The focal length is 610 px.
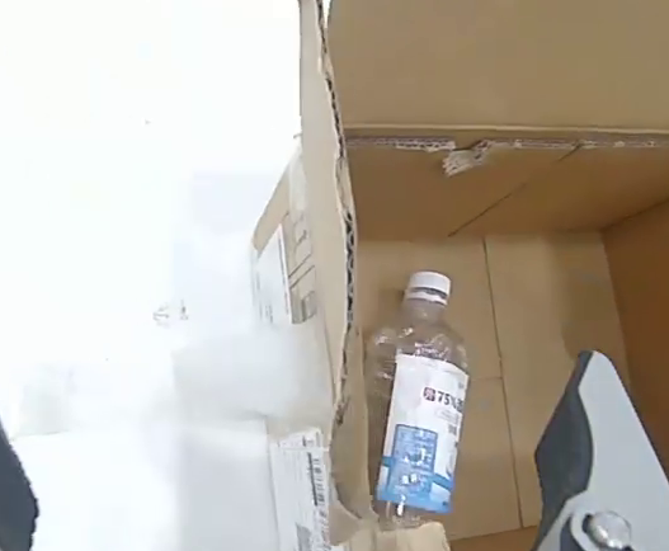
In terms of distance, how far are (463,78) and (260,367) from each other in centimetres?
22.1

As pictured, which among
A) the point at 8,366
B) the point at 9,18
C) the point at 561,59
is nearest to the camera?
the point at 561,59

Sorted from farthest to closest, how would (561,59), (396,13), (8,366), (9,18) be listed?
(9,18)
(8,366)
(561,59)
(396,13)

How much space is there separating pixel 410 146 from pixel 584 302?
0.258 m

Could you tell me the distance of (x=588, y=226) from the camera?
50.5cm

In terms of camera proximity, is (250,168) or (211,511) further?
(250,168)

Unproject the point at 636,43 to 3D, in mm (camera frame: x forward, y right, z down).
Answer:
(309, 144, -110)

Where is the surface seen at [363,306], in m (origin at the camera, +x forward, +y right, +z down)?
(0.442, 0.021, 0.023)

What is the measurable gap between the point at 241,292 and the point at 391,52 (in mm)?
200

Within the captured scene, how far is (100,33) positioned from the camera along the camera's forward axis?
1.429ft

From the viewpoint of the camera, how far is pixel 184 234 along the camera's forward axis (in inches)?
16.49

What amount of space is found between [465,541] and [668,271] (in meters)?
0.245

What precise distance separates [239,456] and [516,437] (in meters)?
0.208

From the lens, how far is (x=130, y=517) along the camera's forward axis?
0.362m

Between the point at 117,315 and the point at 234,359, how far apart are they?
8.4 cm

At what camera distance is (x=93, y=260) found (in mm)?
395

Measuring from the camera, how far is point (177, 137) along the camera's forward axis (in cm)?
43.4

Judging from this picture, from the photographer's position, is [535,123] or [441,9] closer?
[441,9]

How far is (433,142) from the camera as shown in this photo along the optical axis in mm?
324

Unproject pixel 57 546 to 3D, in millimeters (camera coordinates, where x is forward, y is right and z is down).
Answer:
(344, -170, 167)

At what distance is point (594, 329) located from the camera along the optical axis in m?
0.500

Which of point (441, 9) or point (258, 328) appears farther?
point (258, 328)

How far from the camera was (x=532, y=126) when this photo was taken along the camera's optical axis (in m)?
0.333
